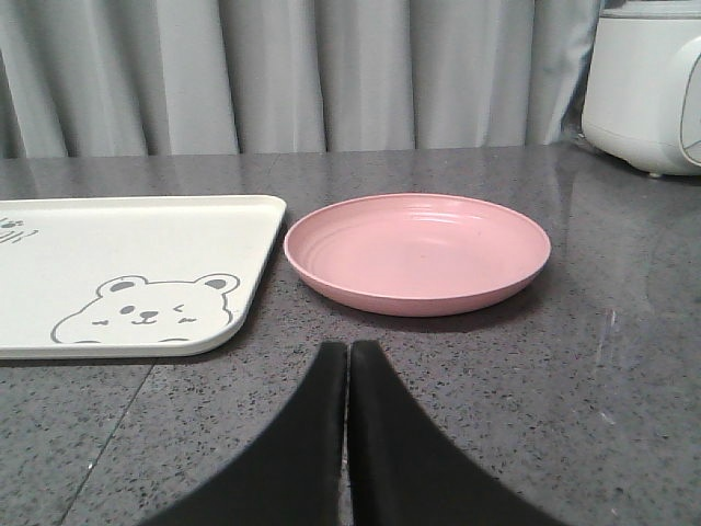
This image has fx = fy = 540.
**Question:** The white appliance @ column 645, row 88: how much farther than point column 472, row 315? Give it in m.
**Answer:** 0.214

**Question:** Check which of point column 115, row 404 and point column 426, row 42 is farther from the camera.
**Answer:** point column 426, row 42

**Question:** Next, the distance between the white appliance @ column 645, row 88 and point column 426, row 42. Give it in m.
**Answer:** 0.289

